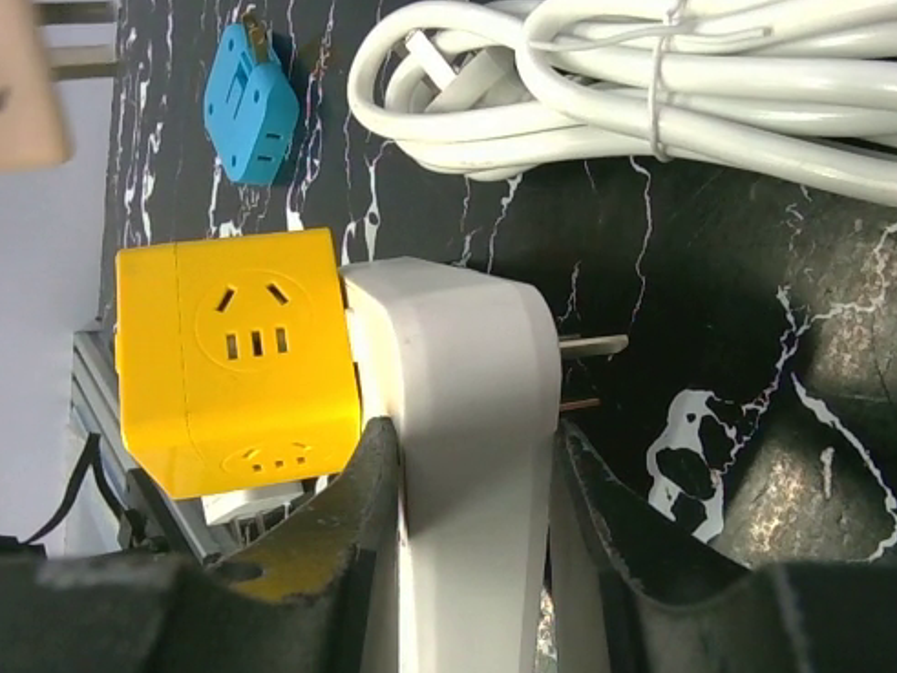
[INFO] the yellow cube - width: 6 cm
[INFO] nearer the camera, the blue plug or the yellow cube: the yellow cube
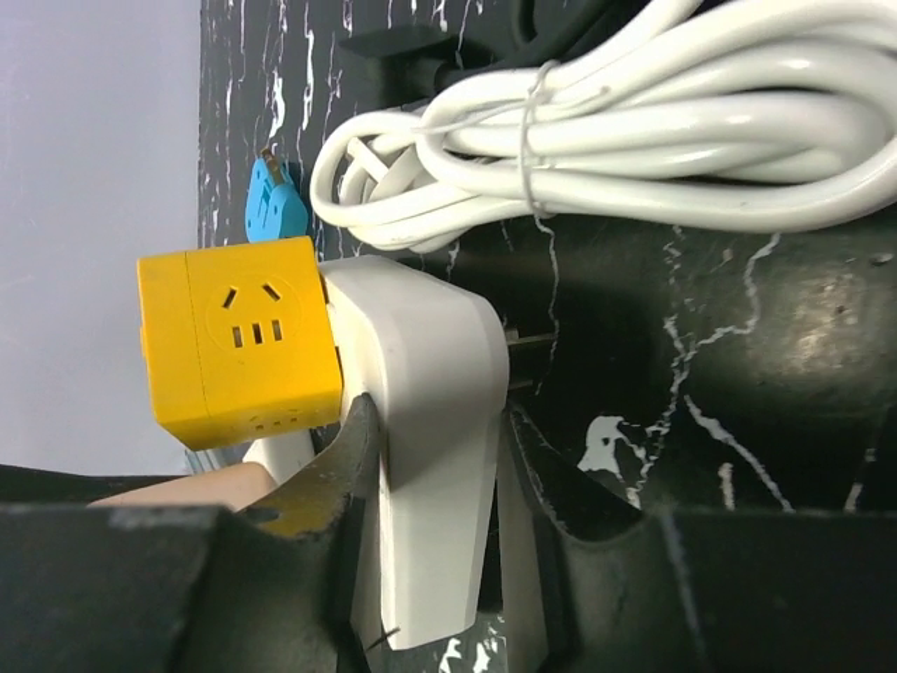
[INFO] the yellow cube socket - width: 6 cm
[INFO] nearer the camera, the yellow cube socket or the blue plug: the yellow cube socket
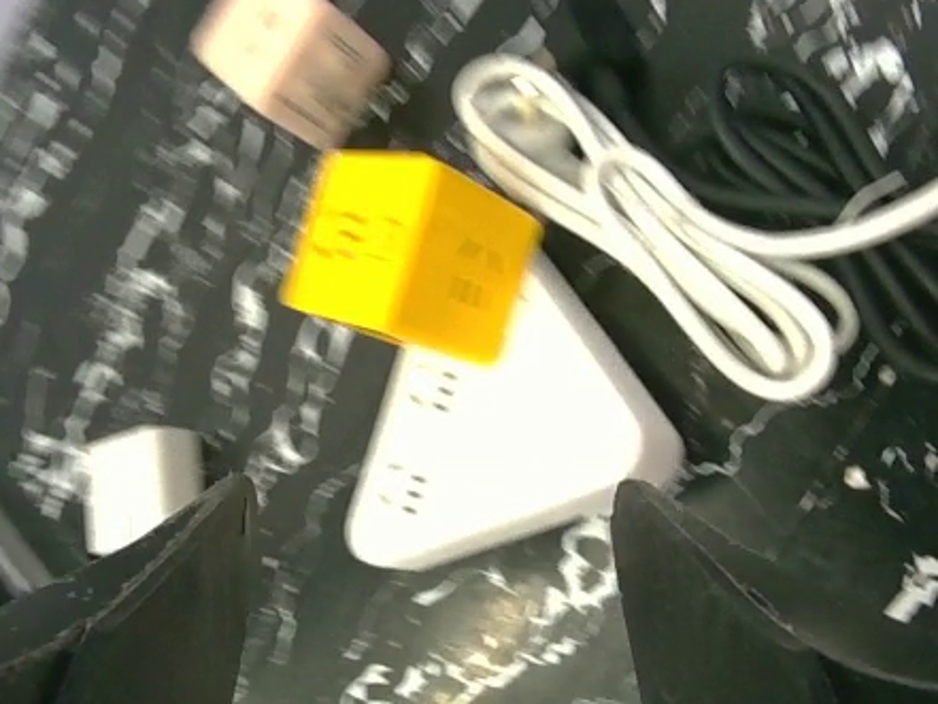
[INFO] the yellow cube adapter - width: 8 cm
